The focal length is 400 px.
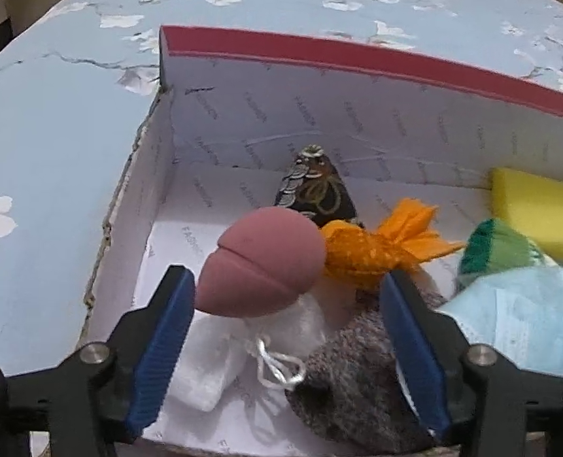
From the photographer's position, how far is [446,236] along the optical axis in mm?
223

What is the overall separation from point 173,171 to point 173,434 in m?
0.15

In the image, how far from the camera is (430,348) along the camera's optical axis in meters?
0.08

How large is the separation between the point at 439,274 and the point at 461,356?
14.0 centimetres

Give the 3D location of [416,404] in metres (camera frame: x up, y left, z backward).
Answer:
(-0.040, -0.030, -0.080)

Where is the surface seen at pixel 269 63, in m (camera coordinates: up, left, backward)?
(0.078, 0.006, -0.180)

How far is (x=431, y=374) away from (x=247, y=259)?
7.8cm

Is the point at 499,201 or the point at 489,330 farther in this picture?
the point at 499,201

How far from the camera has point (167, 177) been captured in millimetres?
223

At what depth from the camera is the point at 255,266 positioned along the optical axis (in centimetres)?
13.6

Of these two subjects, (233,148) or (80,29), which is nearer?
(233,148)

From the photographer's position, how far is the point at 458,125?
20.7 cm

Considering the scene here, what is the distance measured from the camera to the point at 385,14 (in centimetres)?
53.8

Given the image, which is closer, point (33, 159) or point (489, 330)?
point (489, 330)

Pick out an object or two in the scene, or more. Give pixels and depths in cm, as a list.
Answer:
- pink makeup sponge [261, 272]: 13.6 cm
- white drawstring bag [237, 354]: 14.5 cm
- orange pouch [368, 250]: 15.7 cm
- open cardboard box [368, 71]: 18.2 cm
- yellow sponge [536, 210]: 20.7 cm
- blue floral bedspread [39, 118]: 26.9 cm

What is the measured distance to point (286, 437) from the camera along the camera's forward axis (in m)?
0.15

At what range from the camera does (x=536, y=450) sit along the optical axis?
147 millimetres

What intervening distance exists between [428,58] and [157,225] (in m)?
0.17
